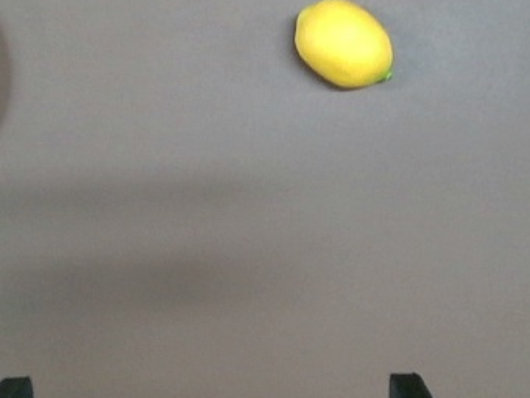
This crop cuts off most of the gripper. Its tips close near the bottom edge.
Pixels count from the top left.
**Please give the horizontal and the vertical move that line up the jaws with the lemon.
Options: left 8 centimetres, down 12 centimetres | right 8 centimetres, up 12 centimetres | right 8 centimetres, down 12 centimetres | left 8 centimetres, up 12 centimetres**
right 8 centimetres, up 12 centimetres

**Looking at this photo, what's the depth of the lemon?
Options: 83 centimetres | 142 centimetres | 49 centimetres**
49 centimetres

